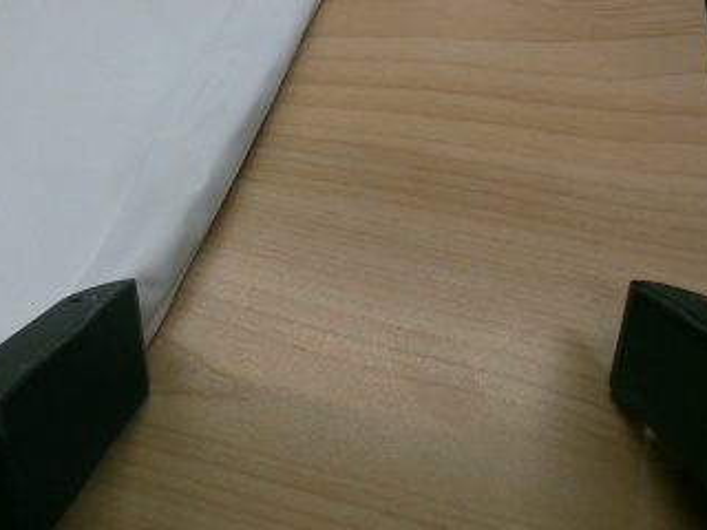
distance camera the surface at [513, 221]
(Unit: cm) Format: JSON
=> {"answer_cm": 11.6}
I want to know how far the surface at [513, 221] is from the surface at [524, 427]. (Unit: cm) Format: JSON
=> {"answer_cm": 4.7}
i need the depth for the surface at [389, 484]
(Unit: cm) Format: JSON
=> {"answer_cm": 9.0}
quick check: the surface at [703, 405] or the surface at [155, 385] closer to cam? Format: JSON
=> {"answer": "surface at [703, 405]"}
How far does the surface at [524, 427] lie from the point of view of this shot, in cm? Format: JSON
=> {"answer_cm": 9.5}
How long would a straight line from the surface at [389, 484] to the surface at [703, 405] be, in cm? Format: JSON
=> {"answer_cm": 5.2}
